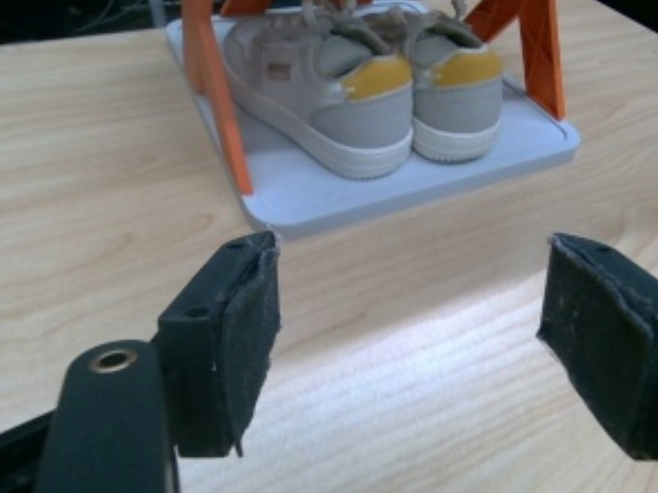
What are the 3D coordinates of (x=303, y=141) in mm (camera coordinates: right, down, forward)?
(-15, -65, 297)

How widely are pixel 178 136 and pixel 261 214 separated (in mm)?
102

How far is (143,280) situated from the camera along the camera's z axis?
0.810 ft

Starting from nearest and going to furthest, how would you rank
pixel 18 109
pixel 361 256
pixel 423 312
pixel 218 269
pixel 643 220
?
pixel 218 269 < pixel 423 312 < pixel 361 256 < pixel 643 220 < pixel 18 109

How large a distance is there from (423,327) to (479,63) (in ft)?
0.489

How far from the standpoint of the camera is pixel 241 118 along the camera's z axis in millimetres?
327

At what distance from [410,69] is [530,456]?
8.07 inches

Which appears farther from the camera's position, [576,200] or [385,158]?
[576,200]

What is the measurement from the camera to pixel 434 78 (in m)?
0.271

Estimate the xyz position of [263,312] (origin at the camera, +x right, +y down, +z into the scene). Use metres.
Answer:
(-0.012, 0.012, 0.091)

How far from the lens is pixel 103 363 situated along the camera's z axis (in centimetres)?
7.0

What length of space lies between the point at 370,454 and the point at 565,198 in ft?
0.685

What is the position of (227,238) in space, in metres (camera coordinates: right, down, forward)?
(-0.054, -0.004, 0.267)

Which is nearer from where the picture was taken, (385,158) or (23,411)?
(23,411)

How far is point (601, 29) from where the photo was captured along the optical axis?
485 millimetres

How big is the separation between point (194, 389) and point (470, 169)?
0.261 m

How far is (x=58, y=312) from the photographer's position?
23.4cm

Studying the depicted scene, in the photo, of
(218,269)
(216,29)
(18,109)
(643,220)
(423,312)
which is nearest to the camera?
(218,269)

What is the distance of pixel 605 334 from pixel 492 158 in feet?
0.824

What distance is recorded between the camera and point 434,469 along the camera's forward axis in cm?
19.1

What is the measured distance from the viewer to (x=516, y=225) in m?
0.284

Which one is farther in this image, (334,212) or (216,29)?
(216,29)

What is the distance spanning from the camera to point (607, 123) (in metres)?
0.364
